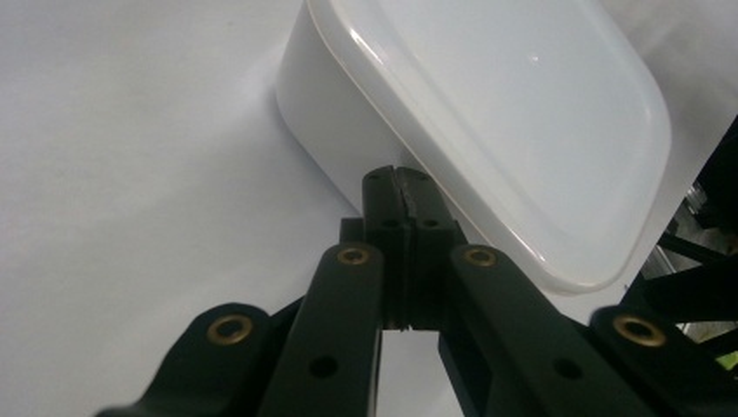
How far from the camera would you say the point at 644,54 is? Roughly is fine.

285 mm

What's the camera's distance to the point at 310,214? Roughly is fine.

142 mm

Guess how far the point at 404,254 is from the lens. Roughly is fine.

79 mm

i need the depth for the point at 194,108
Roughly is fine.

133 mm

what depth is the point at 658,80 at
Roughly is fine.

284 mm

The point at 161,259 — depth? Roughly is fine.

117 mm

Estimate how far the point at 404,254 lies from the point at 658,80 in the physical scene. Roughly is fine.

313 mm

